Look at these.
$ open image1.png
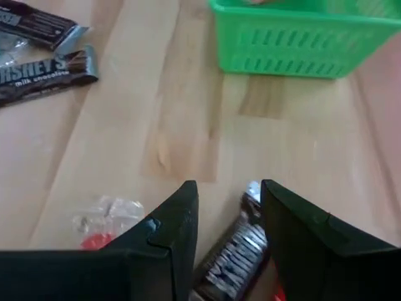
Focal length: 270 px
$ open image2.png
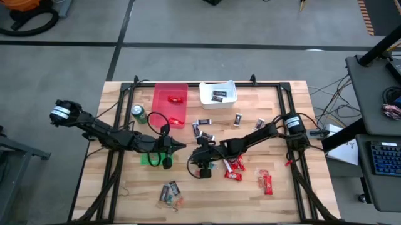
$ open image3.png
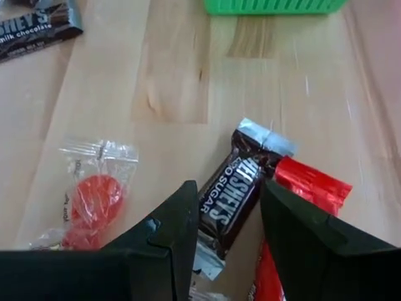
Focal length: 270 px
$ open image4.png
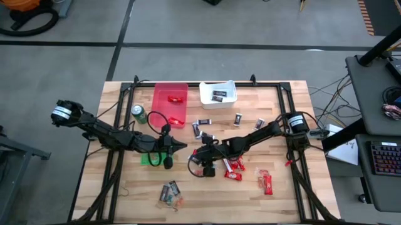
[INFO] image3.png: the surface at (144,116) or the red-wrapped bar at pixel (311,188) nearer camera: The red-wrapped bar at pixel (311,188).
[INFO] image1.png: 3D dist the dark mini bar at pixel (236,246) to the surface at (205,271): 1.8 cm.
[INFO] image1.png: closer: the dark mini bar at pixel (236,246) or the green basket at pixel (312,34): The dark mini bar.
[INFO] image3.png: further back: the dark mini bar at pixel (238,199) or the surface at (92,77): The surface at (92,77).
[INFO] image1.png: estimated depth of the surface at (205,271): 12.2 cm.
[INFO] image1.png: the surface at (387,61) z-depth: 20.4 cm.
